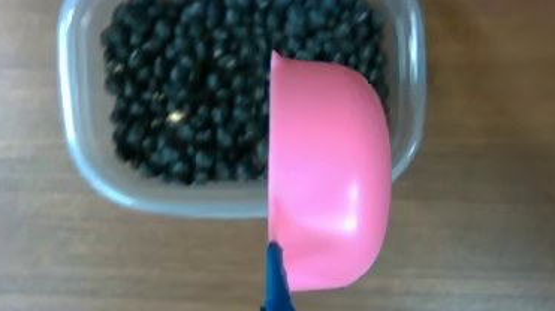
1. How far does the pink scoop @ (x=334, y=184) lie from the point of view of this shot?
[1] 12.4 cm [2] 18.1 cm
1
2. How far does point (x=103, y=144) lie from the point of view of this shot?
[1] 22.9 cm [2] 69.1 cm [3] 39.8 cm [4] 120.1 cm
1
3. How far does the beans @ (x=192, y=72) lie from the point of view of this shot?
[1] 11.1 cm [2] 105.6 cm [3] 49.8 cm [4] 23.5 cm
4
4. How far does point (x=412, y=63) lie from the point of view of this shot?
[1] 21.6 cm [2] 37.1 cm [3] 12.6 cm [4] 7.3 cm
1
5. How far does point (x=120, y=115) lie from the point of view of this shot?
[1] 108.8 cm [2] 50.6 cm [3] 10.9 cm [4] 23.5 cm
4
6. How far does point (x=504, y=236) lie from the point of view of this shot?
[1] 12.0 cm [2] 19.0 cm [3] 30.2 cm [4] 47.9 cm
3
